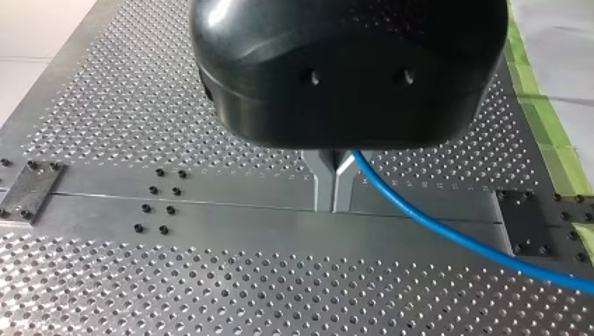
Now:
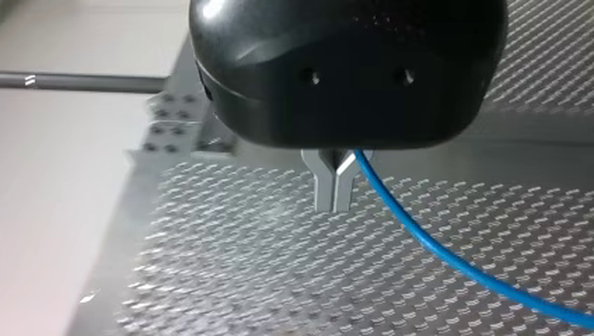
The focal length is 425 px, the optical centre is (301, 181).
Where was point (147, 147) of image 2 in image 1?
out of view
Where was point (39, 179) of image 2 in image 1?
out of view
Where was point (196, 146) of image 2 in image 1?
[0, 212]
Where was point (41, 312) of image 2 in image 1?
out of view
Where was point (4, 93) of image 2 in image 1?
out of view
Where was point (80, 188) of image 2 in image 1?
out of view
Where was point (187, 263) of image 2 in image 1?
out of view
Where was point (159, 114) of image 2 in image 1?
out of view
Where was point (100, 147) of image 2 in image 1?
out of view
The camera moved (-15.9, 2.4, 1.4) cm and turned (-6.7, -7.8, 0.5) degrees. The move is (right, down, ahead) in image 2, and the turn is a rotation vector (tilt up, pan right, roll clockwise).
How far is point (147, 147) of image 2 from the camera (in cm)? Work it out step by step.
Same point in image 1: out of view, so can't triangulate
Depth by eye ≈ 56.7 cm
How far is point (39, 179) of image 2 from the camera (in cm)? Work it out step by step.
Same point in image 1: out of view, so can't triangulate
Depth by eye ≈ 56.0 cm
